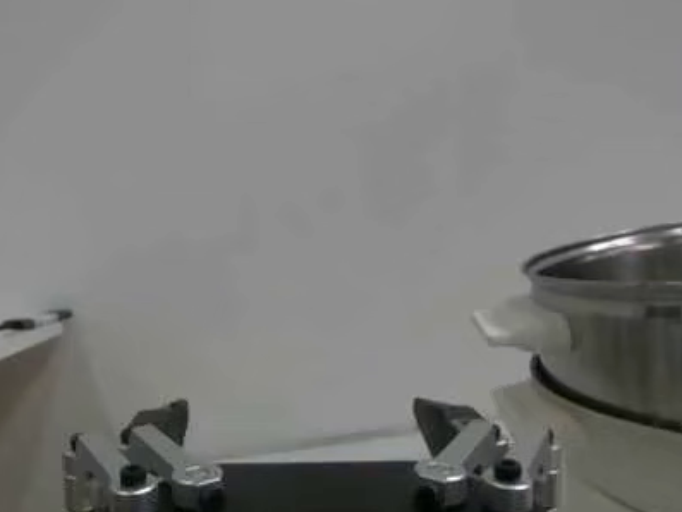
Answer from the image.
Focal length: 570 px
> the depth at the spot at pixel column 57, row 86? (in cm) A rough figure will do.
67 cm
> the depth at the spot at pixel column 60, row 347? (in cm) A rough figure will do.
69 cm
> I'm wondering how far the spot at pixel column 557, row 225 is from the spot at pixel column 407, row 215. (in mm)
172 mm
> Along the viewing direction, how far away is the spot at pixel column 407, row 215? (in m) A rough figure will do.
0.69 m
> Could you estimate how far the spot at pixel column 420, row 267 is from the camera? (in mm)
691 mm
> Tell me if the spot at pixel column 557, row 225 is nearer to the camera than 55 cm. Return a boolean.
false
